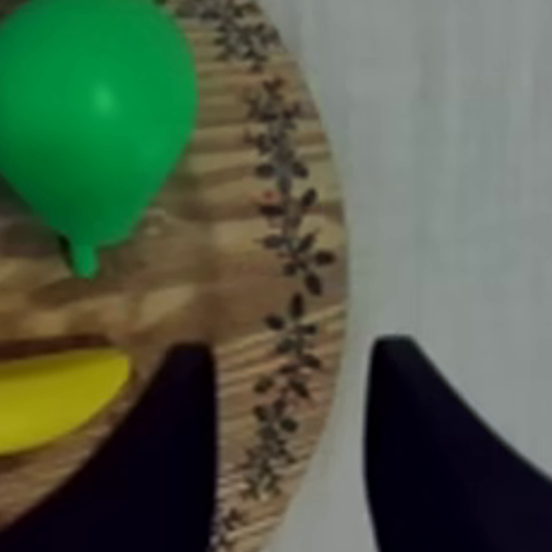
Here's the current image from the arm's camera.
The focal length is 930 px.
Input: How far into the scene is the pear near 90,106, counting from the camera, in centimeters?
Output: Close to 26.2 cm.
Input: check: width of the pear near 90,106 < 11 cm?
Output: yes
